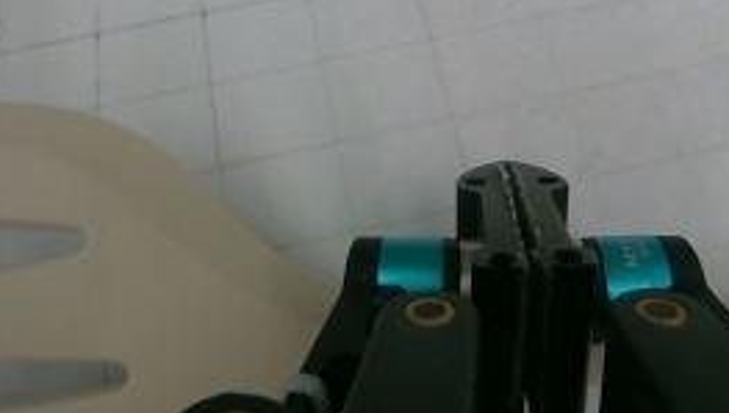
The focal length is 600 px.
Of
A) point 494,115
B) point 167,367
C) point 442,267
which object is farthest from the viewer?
point 494,115

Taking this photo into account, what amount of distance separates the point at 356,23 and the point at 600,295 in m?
0.085

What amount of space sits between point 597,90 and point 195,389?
93 millimetres

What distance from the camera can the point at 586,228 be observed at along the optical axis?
109 millimetres

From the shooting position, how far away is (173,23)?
13.8cm

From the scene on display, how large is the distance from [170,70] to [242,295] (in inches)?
2.34

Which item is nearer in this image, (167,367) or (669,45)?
(167,367)

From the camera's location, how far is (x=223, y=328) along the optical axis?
3.88 inches

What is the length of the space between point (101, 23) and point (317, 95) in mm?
53

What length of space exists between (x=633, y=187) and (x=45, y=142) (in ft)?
0.339

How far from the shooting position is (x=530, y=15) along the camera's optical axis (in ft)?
0.419

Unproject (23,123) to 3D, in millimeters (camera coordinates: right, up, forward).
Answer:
(-54, 14, 105)

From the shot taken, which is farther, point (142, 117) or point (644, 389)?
point (142, 117)

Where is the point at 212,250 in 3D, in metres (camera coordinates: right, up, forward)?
(-0.024, -0.007, 0.101)

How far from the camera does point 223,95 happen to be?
0.130 meters

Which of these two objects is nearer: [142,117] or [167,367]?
[167,367]

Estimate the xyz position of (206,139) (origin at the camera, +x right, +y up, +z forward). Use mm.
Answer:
(-31, 13, 126)

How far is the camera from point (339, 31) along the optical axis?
0.132 metres

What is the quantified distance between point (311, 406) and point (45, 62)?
110mm

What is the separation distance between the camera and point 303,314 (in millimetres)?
97

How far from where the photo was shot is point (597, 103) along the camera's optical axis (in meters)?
0.118

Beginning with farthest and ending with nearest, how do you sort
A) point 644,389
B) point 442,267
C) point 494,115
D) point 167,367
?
1. point 494,115
2. point 167,367
3. point 442,267
4. point 644,389

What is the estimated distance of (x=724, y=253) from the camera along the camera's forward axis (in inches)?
4.09
